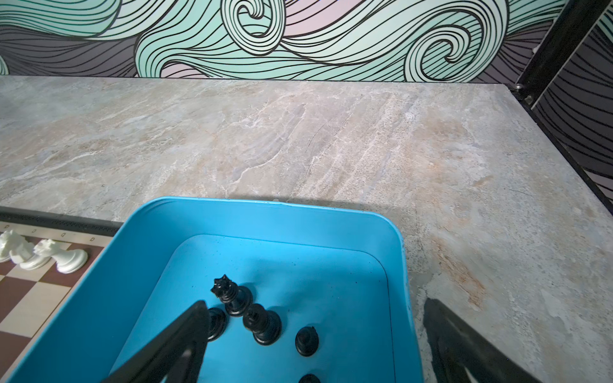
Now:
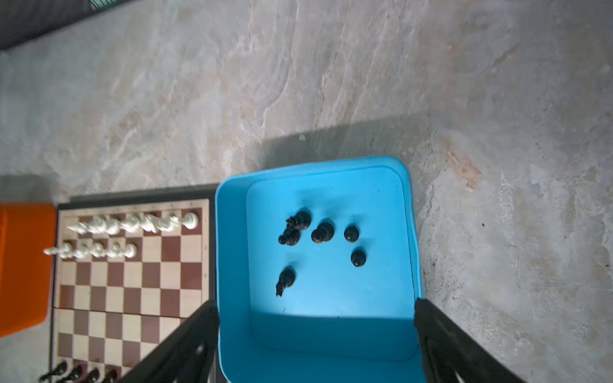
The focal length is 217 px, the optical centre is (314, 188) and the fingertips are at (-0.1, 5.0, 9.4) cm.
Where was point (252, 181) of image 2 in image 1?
[194, 231]
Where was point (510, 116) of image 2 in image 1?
[501, 231]
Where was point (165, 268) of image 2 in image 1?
out of view
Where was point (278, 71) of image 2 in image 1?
[272, 144]
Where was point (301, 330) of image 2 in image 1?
out of view
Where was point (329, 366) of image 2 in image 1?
out of view
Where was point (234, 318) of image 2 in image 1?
out of view
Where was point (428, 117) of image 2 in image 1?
[416, 214]
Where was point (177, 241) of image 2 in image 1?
[26, 288]
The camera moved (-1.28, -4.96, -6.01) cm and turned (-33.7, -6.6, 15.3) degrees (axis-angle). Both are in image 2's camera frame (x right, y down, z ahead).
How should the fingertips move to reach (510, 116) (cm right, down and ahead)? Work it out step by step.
Match in image 1: (501, 231)
Lens distortion: small, but non-square pixels can throw off triangulation
Depth by eye ≈ 20.8 cm
Right of the camera ≈ 18.8 cm
Down from the camera ≈ -6.5 cm
Offset = (right, down, depth) - fingertips = (18.8, -6.5, 20.8) - (-0.1, 5.0, 9.4) = (18.9, -11.5, 11.4) cm
Would the fingertips close on that exact spot? no
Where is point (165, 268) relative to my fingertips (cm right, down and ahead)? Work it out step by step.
Match in image 1: out of view, so can't triangulate
Depth by eye ≈ 27.6 cm
Right of the camera ≈ -19.1 cm
Down from the camera ≈ 9.6 cm
Offset = (right, down, depth) - fingertips = (-19.1, 9.6, 27.6) - (-0.1, 5.0, 9.4) = (-19.0, 4.6, 18.2) cm
Would the fingertips close on that exact spot? no
